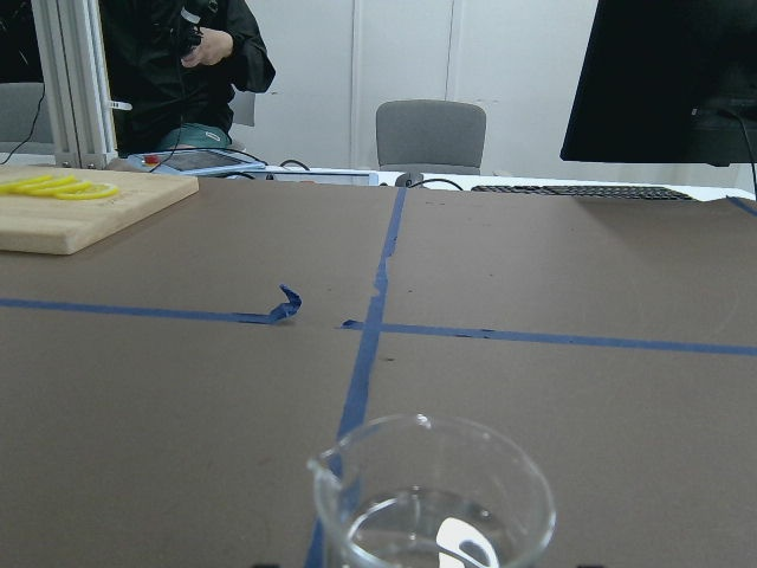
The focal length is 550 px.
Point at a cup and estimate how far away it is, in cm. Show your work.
Position in the image: (432, 496)
Edges: (314, 491), (550, 491)
Size in the image = 550 - 314 = 236 px
Real size ~ 8.8 cm
Distance from the camera = focal length * real size / size in the image = 550 * 8.8 / 236 = 20.5 cm
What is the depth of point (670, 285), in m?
0.408
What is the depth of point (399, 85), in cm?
246.2
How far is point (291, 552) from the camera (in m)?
0.173
